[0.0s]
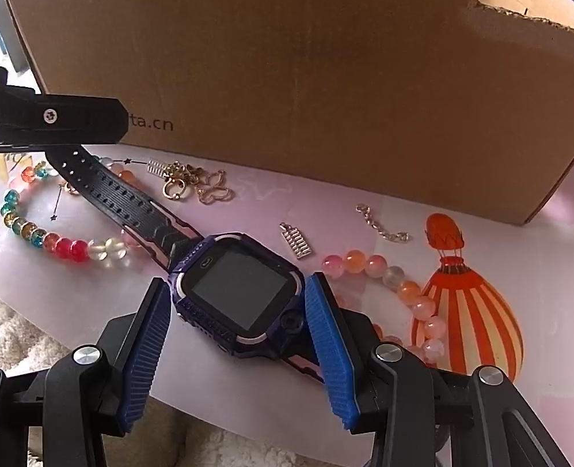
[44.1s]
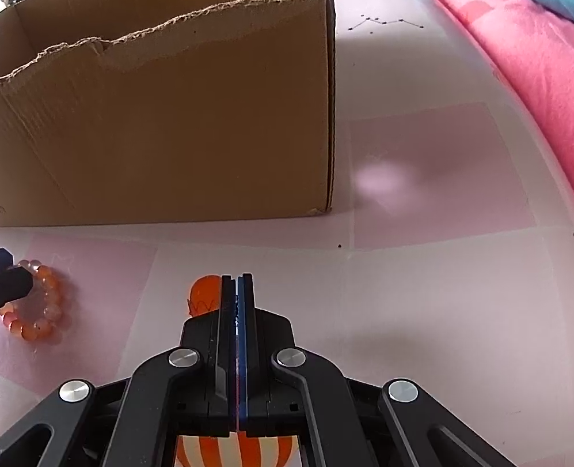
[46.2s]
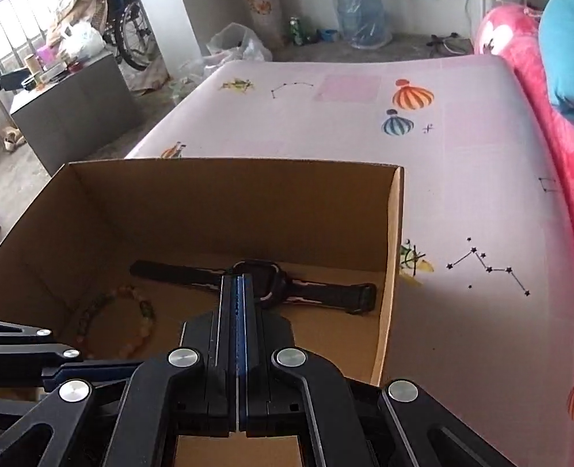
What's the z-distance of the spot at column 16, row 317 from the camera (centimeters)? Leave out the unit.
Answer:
21.8
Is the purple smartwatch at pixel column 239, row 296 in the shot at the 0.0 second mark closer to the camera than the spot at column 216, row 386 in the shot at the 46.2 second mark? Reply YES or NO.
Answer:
NO
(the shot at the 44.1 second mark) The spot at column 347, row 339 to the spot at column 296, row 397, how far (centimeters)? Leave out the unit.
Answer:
7.2
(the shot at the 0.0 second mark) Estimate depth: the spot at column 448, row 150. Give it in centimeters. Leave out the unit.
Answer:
15.9
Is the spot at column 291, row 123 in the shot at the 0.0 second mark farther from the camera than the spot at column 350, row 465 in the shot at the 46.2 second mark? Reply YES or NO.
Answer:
YES
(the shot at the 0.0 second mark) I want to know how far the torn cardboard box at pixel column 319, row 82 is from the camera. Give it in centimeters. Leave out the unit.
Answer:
14.2
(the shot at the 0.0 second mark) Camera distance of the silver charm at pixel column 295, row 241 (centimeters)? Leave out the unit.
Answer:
17.3
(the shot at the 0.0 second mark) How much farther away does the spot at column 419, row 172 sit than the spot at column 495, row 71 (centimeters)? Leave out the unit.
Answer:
5.8
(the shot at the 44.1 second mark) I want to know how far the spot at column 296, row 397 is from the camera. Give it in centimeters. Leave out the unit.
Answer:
7.5
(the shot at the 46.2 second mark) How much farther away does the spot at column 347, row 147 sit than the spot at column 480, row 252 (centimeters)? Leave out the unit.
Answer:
13.8
